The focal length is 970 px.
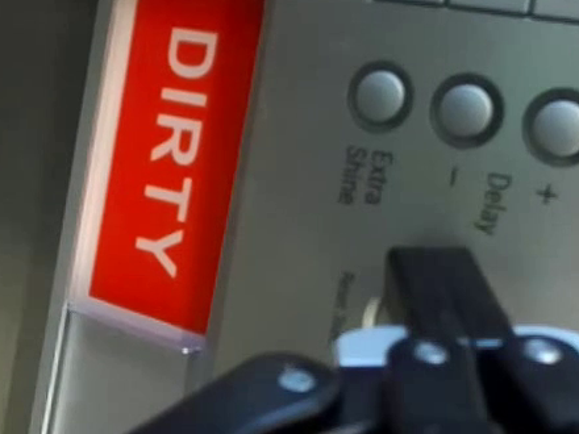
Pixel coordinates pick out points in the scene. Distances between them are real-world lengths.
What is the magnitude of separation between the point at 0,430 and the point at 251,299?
10.6 cm

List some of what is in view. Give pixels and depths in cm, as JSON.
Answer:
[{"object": "appliance buttons", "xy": [466, 108], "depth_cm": 17.7}]

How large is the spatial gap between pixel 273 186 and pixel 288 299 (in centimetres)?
2.3

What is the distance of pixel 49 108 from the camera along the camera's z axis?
259 mm

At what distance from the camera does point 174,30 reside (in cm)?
22.1

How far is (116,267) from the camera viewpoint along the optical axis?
0.761 feet

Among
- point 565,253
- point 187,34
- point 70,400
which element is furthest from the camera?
point 70,400

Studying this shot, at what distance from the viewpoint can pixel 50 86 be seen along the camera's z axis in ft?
0.850

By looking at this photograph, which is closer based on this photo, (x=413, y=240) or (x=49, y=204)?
(x=413, y=240)

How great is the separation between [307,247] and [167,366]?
0.053 metres

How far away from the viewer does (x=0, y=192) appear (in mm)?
268

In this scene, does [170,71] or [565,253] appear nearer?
[565,253]

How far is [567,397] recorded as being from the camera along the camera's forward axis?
117mm

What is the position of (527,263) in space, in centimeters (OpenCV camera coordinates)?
(4.2, 0.8, 17.4)

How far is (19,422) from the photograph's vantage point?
264 mm

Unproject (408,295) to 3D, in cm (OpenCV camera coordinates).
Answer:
(1.8, 1.2, 15.0)

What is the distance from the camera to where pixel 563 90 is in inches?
6.68
